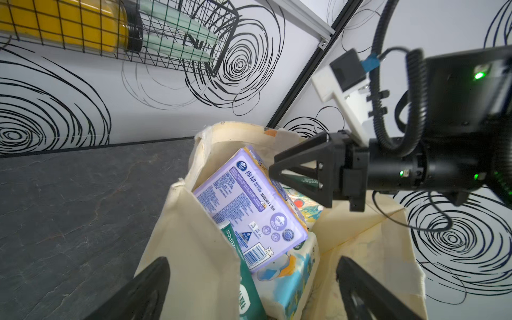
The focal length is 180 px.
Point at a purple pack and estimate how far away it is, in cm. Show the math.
Pixel: (239, 196)
Edge pixels: (221, 167), (283, 253)
Apparent size = sqrt((283 - 221)**2 + (253 - 167)**2) = 106 px
Actual size ~ 13.0 cm
Depth = focal length * actual size / apparent size = 180 * 13.0 / 106 = 22.1 cm
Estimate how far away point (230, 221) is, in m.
0.24
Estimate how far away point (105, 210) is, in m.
0.35
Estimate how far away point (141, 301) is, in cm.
7.2
